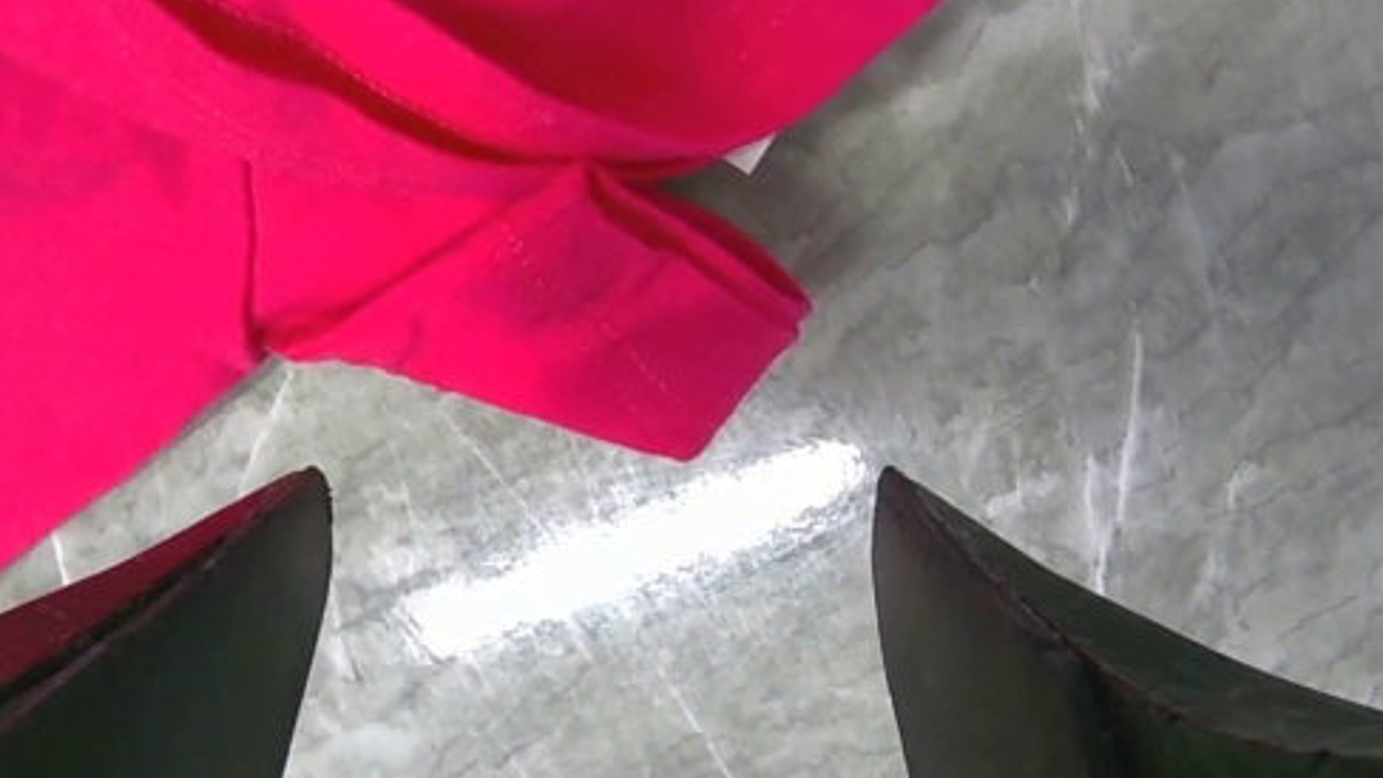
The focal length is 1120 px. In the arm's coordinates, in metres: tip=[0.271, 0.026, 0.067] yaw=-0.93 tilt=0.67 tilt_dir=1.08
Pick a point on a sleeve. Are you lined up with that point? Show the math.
Sleeve: pixel (560, 296)
Spot straight below the gripper: (674, 420)
Gap right in the image ~ -0.016 m
Gap up in the image ~ 0.022 m
Image right, in the arm's axes = (cos(yaw), sin(yaw)) = (cos(-0.93), sin(-0.93)) = (0.598, -0.802)
Image up, in the arm's axes = (-sin(yaw), cos(yaw)) = (0.802, 0.598)
Move = gap right * image right + gap up * image up = -0.016 * (0.598, -0.802) + 0.022 * (0.802, 0.598) = (0.008, 0.026) m
Target = tip + move = (0.271, 0.026) + (0.008, 0.026) = (0.279, 0.052) m
Distance to move = sqrt(0.008**2 + 0.026**2) = 0.027 m
Lined up (within 0.02 m)? 0.027 >= 0.02, so no
